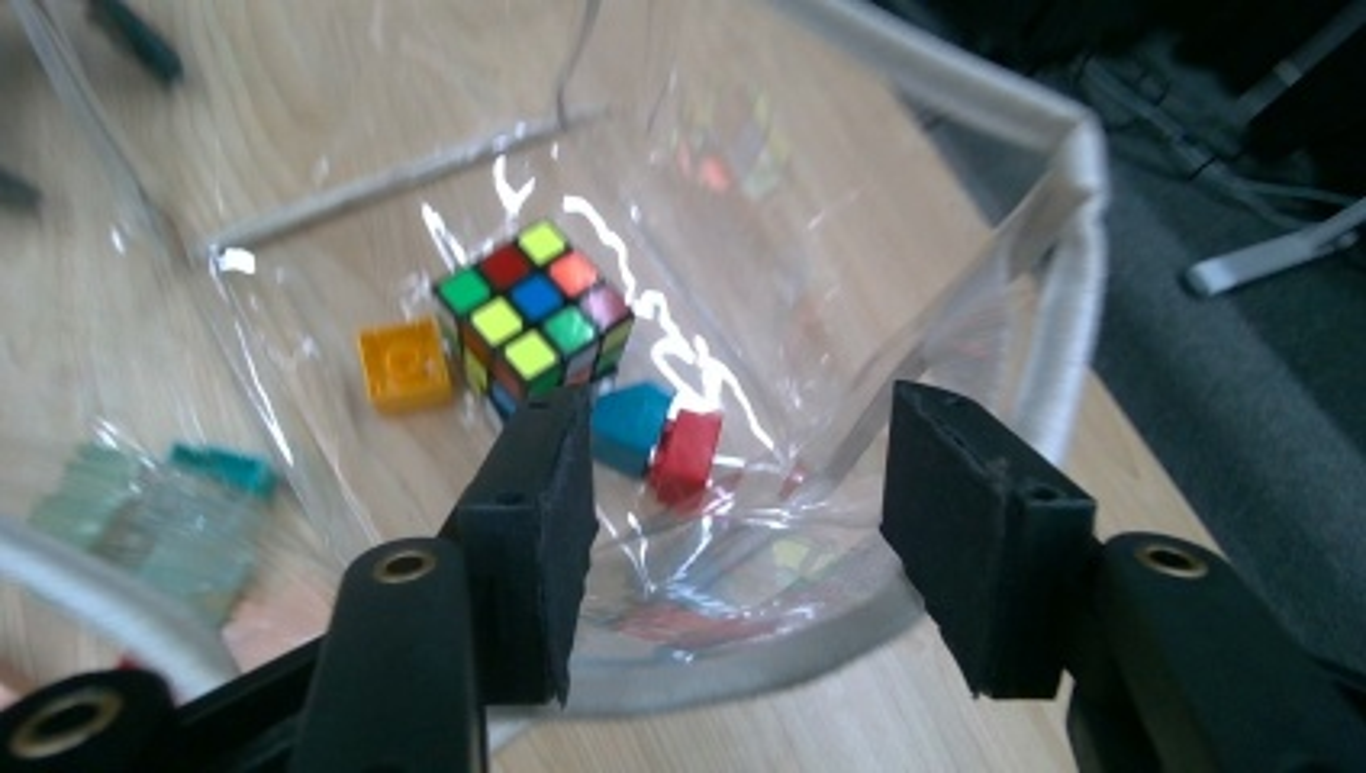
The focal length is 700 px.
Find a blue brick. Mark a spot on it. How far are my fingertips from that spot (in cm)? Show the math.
Where the fingertips would meet: pixel (737, 427), depth ≈ 11.2 cm
Blue brick: pixel (633, 410), depth ≈ 28.5 cm
Forward = object depth − fingertip depth = 28.5 − 11.2 = 17.3 cm
Right of the fingertips ≈ -2.9 cm
Down from the fingertips ≈ 0.3 cm
Distance = √(forward² + right² + down²) = √(17.3² + (-2.9)² + 0.3²) = 17.5 cm
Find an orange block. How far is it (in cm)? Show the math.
Pixel: (401, 349)
Edges: (396, 326), (414, 408)
Span in the image = √((414 − 396)² + (408 − 326)²) = 84 px
True span ≈ 3.5 cm
Distance from the camera = focal length × true span ÷ span in the image = 700 × 3.5 ÷ 84 = 29.2 cm
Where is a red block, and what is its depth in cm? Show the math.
Pixel: (681, 471)
Edges: (671, 502), (696, 413)
Span in the image = √((696 − 671)² + (502 − 413)²) = 92 px
True span ≈ 4.0 cm
Distance from the camera = focal length × true span ÷ span in the image = 700 × 4.0 ÷ 92 = 30.4 cm
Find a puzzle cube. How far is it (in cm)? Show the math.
Pixel: (542, 314)
Edges: (460, 365), (601, 280)
Span in the image = √((601 − 460)² + (365 − 280)²) = 165 px
True span ≈ 6.8 cm
Distance from the camera = focal length × true span ÷ span in the image = 700 × 6.8 ÷ 165 = 28.8 cm
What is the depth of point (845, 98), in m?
0.44
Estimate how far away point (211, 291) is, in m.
0.30
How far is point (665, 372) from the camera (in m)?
0.33
